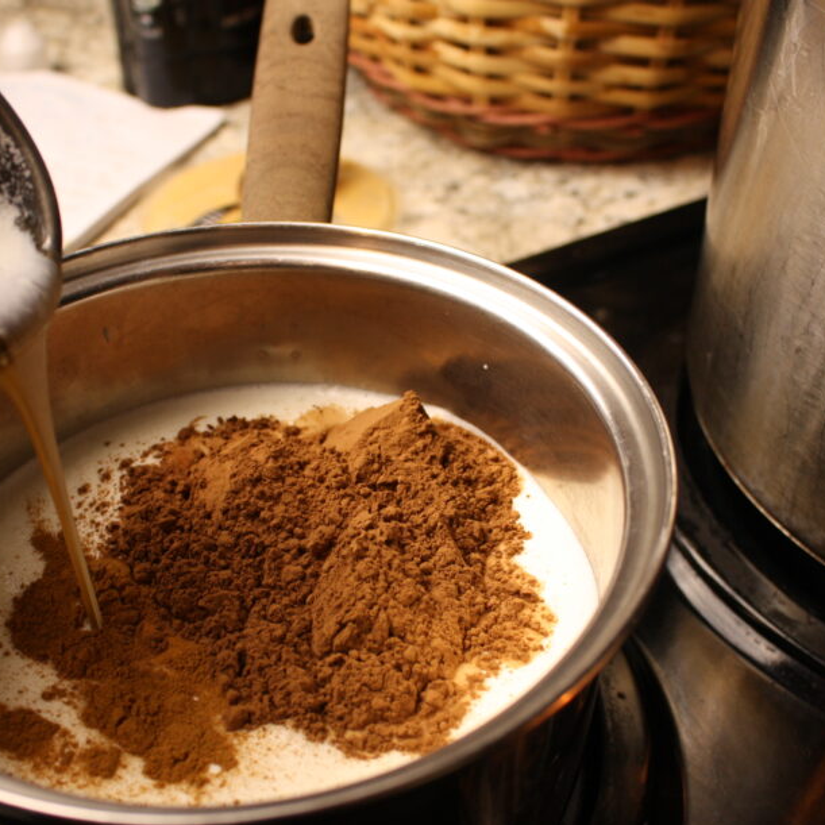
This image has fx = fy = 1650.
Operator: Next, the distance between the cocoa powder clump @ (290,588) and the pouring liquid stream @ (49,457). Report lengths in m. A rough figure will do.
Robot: 0.05 metres
